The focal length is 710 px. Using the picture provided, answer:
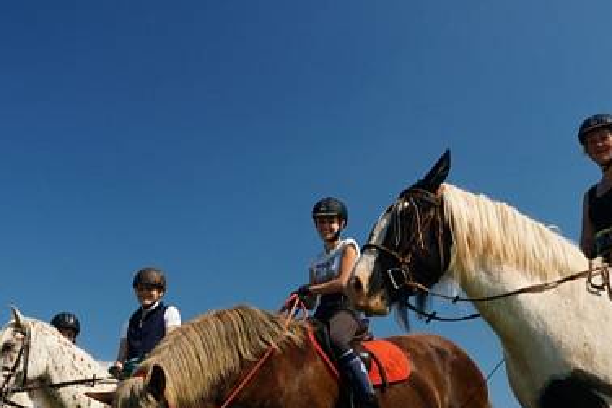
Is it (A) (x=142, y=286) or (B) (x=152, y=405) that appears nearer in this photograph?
(B) (x=152, y=405)

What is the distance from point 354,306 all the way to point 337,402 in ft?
5.11

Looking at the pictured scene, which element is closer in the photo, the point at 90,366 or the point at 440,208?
the point at 440,208

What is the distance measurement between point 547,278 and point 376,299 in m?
1.29

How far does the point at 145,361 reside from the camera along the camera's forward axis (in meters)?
5.88

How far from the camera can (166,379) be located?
5.71m

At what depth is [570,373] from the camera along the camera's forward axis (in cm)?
498

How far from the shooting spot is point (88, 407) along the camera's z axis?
723 centimetres

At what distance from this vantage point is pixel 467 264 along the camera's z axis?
5.39 meters

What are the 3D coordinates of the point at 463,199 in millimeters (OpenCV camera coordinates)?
(1211, -18, 5547)

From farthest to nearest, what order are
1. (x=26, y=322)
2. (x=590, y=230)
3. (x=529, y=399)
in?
(x=26, y=322) → (x=590, y=230) → (x=529, y=399)

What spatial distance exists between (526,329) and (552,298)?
0.30 metres

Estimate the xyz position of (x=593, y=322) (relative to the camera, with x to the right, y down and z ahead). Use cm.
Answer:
(208, 88, 513)

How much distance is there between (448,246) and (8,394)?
4804 mm

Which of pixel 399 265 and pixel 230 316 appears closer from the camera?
pixel 399 265

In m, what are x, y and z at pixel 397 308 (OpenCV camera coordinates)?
(0.71, 0.82, 5.45)

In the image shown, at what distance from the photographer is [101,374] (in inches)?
298

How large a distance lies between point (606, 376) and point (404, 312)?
58.8 inches

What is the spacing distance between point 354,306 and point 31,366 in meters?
3.84

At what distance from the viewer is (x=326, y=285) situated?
671 centimetres

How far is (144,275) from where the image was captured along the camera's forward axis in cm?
819

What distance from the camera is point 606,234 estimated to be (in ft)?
19.0

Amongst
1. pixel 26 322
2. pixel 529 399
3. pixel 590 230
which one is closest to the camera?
pixel 529 399
